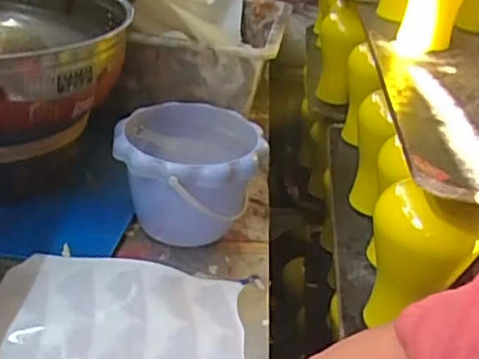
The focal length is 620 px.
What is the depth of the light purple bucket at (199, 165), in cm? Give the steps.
Endpoints: (112, 150), (268, 150)
True size ≈ 17.1 cm
Apparent size = 268 - 112 = 156 px
Depth = focal length × true size / apparent size = 620 × 17.1 / 156 = 68.0 cm
